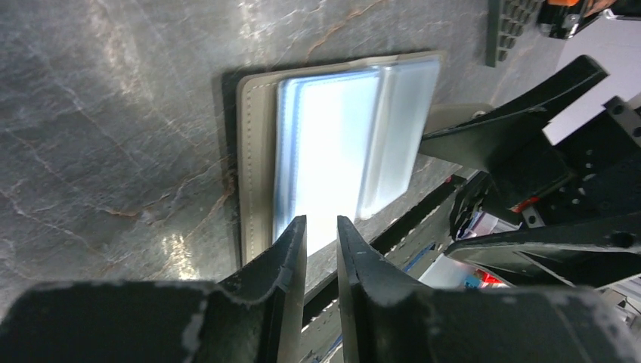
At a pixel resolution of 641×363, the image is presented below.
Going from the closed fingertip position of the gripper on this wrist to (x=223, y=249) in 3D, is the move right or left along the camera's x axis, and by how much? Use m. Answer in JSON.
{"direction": "left", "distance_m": 0.043}

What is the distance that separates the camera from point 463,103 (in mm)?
293

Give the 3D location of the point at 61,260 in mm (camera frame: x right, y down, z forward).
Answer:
(-78, 23, 96)

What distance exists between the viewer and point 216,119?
0.115m

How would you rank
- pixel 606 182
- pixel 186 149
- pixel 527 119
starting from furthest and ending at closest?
1. pixel 527 119
2. pixel 606 182
3. pixel 186 149

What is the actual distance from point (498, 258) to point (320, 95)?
0.138 m

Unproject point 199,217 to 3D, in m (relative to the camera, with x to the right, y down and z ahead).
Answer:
(-0.049, 0.013, 0.127)

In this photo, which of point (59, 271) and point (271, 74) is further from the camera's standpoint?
point (271, 74)

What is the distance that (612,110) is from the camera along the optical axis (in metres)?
0.205

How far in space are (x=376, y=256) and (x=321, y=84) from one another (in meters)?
0.074

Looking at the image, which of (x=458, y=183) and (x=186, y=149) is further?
(x=458, y=183)

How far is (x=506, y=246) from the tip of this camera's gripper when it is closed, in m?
0.104

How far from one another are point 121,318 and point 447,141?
0.769 ft

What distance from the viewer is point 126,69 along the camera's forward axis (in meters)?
0.088

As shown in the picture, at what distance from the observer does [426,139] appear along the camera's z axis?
0.233 metres

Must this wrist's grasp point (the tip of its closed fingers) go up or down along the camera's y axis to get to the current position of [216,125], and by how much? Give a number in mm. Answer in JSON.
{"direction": "up", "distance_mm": 39}

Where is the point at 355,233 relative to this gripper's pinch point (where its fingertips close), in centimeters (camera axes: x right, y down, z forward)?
(1.3, 0.0, -2.8)

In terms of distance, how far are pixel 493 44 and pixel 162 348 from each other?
1.045 feet

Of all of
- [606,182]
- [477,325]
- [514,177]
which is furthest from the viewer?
[514,177]

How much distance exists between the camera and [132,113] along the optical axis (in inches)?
3.69

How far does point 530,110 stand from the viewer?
0.709ft

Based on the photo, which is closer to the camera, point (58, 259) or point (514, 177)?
point (58, 259)

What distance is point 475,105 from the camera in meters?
0.311

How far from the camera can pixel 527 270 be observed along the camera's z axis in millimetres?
199

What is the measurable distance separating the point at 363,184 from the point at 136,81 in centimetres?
13.2

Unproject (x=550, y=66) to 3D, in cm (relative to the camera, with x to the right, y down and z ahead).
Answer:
(36.9, -19.2, 53.2)

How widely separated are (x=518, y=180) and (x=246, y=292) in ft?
0.775
